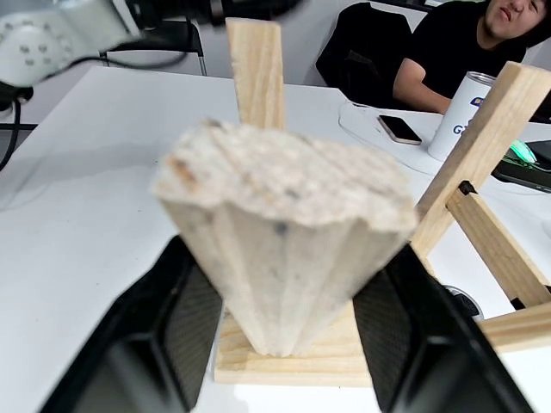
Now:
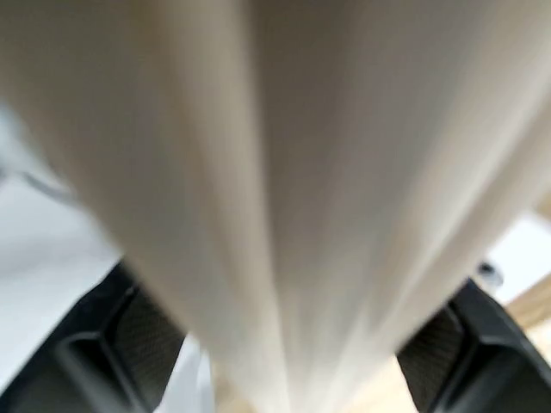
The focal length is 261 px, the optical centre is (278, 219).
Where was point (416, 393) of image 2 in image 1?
on the gripper
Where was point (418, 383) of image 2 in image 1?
on the gripper
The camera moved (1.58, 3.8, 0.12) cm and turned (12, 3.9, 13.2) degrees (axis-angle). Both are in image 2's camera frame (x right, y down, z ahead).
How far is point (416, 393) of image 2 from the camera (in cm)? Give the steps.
Match in image 1: it moves with the camera, so can't triangulate
Depth ≈ 6.8 cm
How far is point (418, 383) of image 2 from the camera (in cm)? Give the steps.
Match in image 1: it moves with the camera, so can't triangulate
Depth ≈ 6.7 cm
